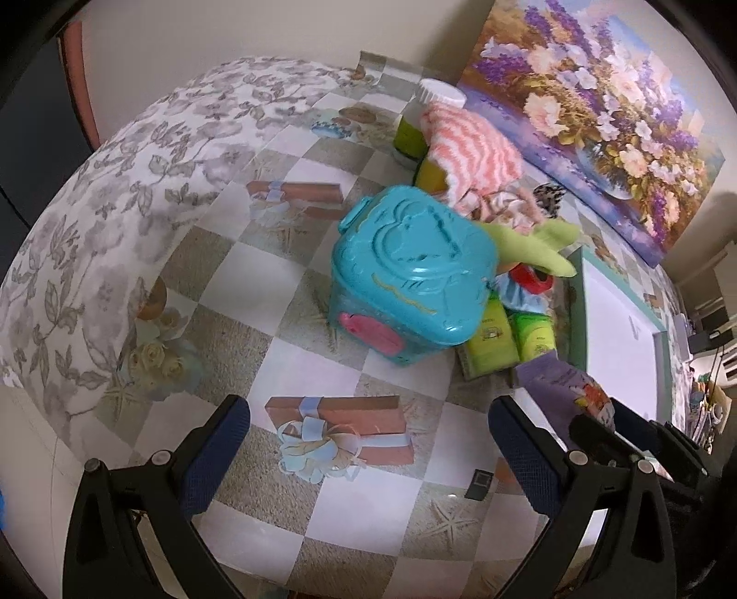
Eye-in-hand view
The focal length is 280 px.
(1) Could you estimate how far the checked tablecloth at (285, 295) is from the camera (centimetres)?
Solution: Roughly 20.3 cm
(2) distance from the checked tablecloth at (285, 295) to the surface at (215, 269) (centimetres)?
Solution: Roughly 6.3 cm
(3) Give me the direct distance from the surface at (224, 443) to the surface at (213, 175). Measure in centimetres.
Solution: Roughly 26.6 cm
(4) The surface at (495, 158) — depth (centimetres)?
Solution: Roughly 18.2 cm
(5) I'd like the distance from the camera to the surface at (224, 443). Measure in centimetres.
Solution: Roughly 8.3 cm
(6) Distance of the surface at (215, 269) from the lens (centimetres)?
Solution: Roughly 19.8 cm
